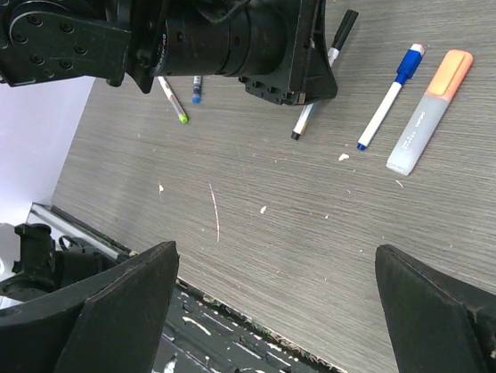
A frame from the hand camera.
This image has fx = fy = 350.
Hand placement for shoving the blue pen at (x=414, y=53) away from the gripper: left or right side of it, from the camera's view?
Left.
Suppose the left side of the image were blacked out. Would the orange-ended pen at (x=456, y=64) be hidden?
No.
